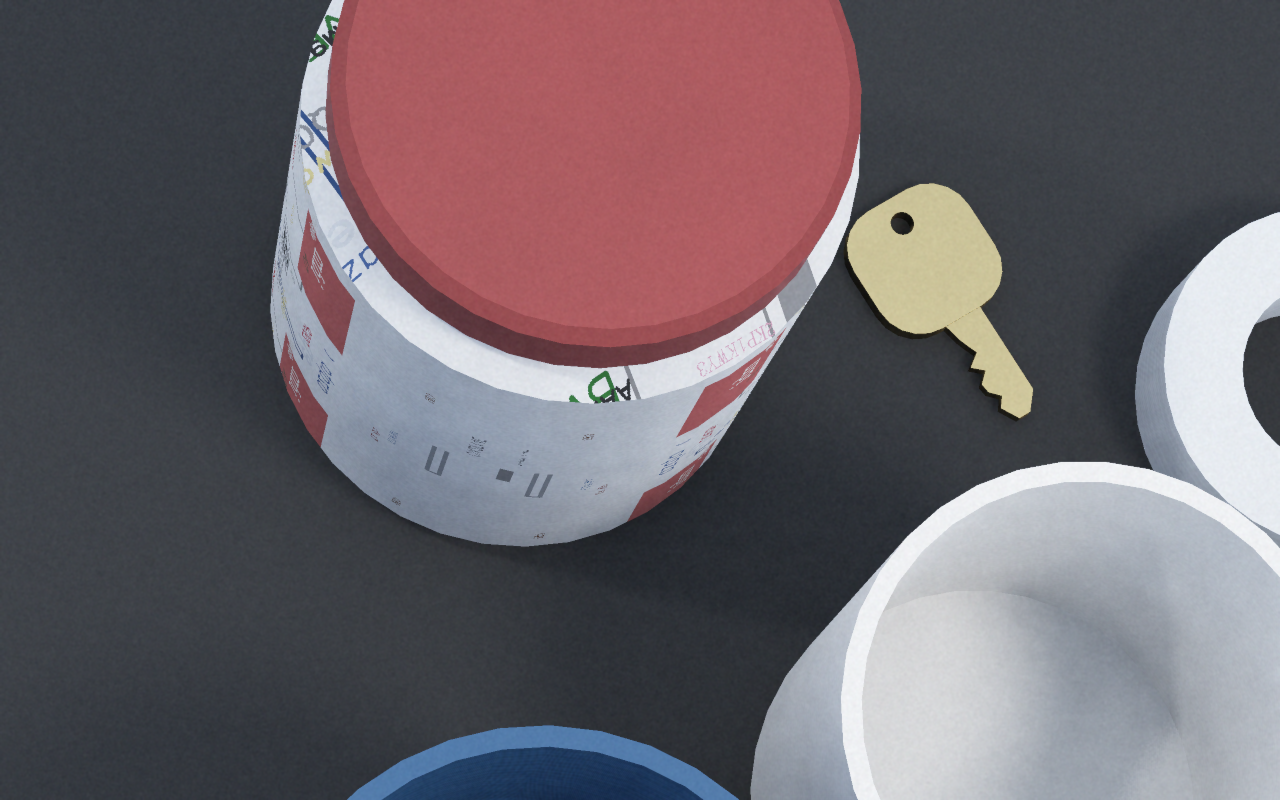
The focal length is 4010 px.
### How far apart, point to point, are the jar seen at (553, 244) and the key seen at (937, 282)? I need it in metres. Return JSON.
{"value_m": 0.141}

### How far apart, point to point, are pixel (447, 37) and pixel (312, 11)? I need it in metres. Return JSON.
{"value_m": 0.127}

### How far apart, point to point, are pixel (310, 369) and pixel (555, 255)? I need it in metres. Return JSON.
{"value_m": 0.087}

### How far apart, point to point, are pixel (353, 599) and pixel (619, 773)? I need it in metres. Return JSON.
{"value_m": 0.094}

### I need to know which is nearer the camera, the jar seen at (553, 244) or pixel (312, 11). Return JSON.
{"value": "jar seen at (553, 244)"}

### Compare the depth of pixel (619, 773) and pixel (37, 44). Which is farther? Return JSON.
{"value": "pixel (37, 44)"}

